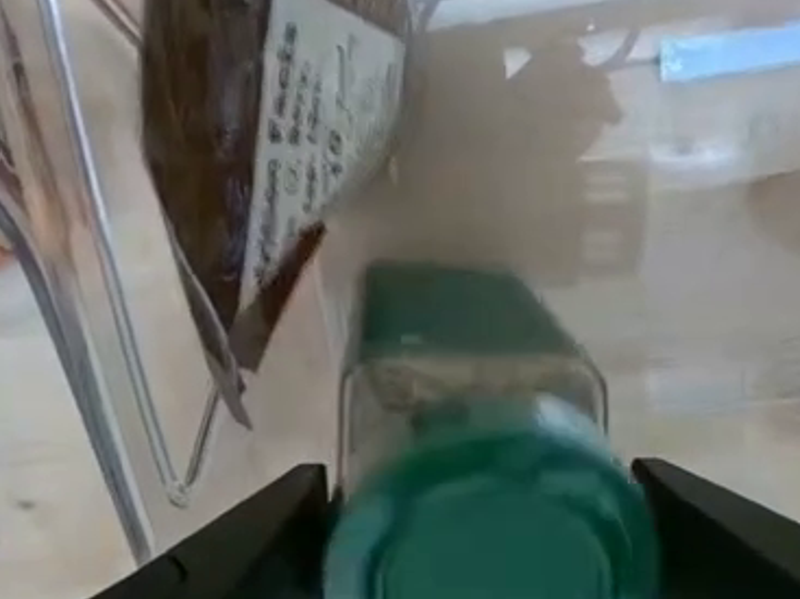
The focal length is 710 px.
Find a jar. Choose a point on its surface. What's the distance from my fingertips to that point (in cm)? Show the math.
Where the fingertips would meet: pixel (472, 483), depth: about 11.0 cm
Jar: pixel (491, 567), depth: about 8.2 cm
Forward = object depth - fingertip depth = 8.2 - 11.0 = -2.8 cm
Right of the fingertips: about 0.0 cm
Down from the fingertips: about 0.5 cm
Total distance = sqrt(forward^2 + right^2 + down^2) = sqrt((-2.8)^2 + 0.0^2 + 0.5^2) = 2.8 cm
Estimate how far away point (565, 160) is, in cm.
17.0
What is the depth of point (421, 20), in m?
0.161
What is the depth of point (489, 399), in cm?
8.8
